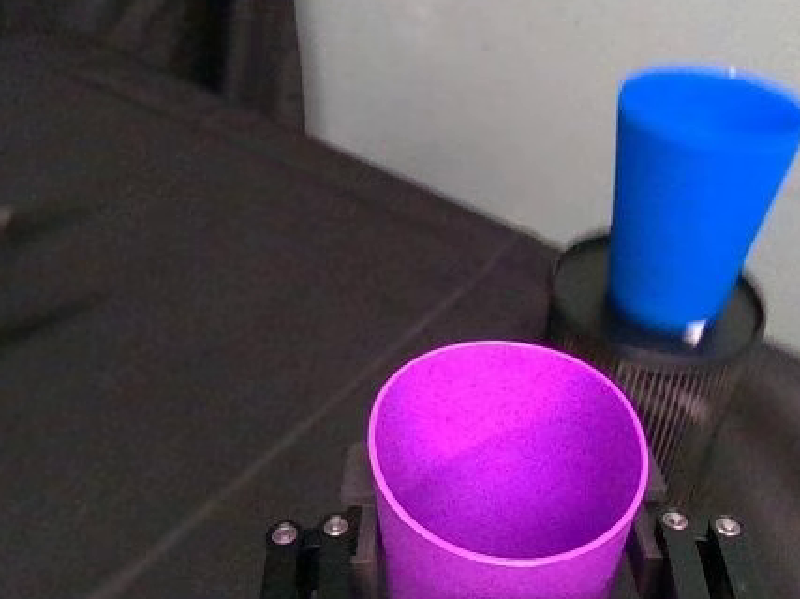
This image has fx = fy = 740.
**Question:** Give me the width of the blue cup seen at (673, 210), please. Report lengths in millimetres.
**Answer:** 50 mm

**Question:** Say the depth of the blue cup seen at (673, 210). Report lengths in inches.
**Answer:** 9.5 in

